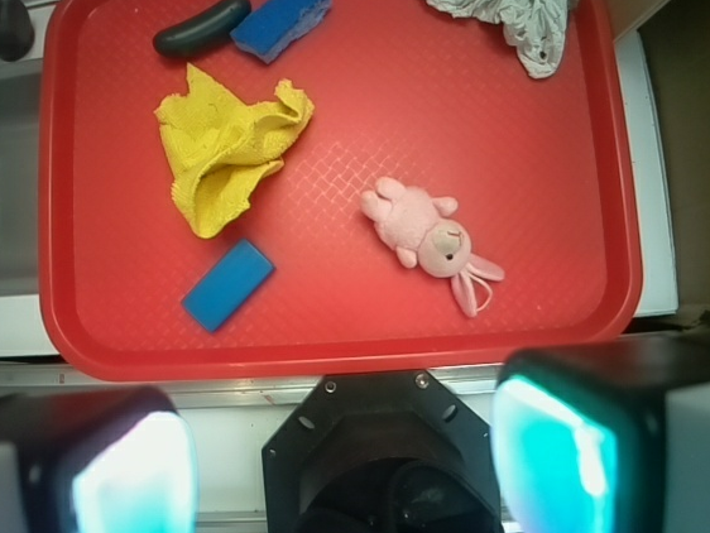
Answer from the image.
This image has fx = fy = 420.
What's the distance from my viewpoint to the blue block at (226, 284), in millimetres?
283 mm
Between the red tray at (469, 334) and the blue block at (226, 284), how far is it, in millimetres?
172 mm
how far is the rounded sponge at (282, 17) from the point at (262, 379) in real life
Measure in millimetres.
253 mm
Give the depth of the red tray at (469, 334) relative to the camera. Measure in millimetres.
293 mm
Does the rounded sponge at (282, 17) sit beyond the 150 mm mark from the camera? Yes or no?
Yes
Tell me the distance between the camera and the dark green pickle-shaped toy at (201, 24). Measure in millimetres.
280 mm
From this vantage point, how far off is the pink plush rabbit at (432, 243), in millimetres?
272 mm
